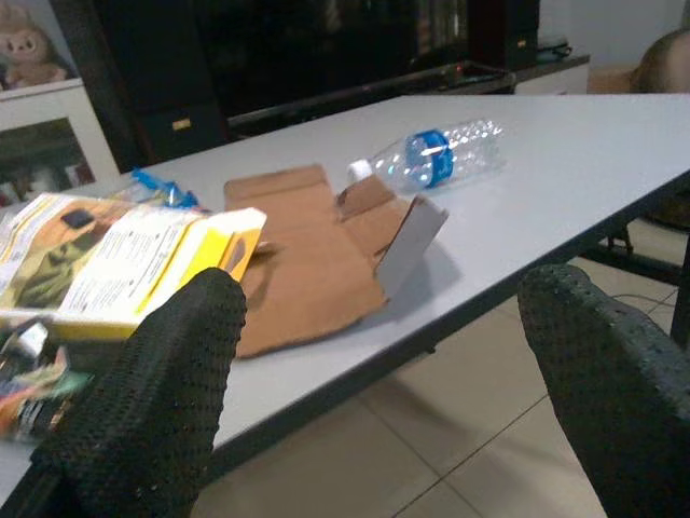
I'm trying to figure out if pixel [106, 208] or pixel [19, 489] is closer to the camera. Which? Pixel [19, 489] is closer to the camera.
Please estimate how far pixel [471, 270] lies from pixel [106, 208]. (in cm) About 25.9 centimeters, straight-line.
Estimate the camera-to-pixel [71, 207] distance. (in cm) Approximately 31.9 centimeters.
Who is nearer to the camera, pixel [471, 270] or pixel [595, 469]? Pixel [595, 469] is the nearer one.
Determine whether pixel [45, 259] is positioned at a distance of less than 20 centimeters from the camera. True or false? False.
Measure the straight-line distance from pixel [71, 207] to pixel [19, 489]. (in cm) The distance is about 31.9 centimeters.
